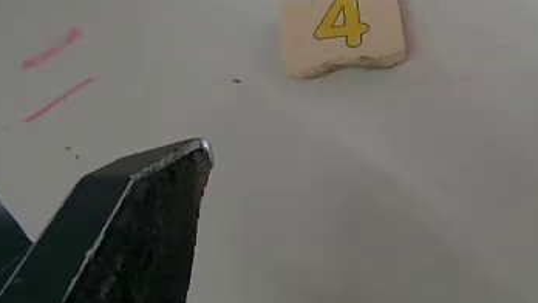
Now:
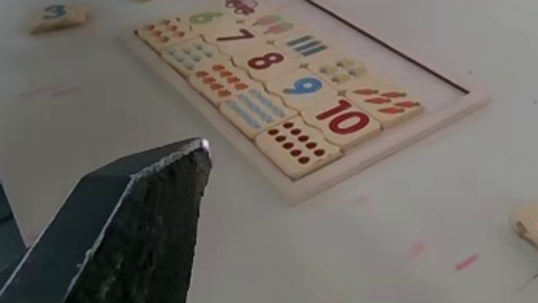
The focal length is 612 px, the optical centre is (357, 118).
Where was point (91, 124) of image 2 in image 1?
out of view
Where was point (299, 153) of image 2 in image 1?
out of view
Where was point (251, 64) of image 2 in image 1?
out of view
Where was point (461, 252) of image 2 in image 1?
out of view
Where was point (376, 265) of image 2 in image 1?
out of view
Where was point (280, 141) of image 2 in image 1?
out of view
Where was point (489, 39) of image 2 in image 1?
out of view
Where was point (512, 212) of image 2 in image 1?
out of view
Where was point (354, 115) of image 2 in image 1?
out of view
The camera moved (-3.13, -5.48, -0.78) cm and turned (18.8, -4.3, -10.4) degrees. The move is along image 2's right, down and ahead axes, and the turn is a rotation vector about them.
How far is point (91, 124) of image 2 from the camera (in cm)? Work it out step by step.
Match in image 1: out of view, so can't triangulate
Depth ≈ 31.3 cm
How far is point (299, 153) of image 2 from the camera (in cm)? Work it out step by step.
Match in image 1: out of view, so can't triangulate
Depth ≈ 28.4 cm
